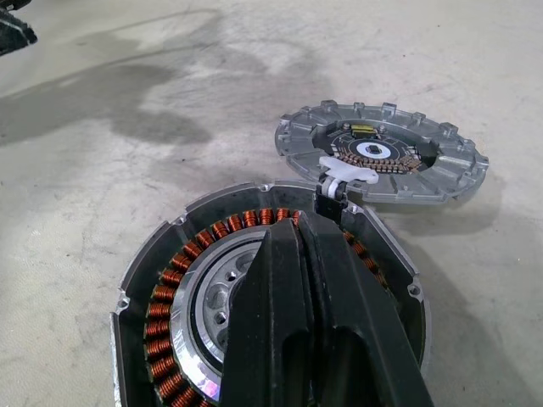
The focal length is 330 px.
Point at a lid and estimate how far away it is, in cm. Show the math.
Location: (422, 161)
Endpoints: (277, 147), (485, 157)
Size in the image = sqrt((485 - 277)^2 + (157 - 147)^2) = 208 px
Physical size ≈ 9.0 cm
Depth = focal length * physical size / size in the image = 330 * 9.0 / 208 = 14.3 cm
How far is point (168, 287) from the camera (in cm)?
11.4
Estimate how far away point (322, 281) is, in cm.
6.6
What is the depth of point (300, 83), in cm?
22.2
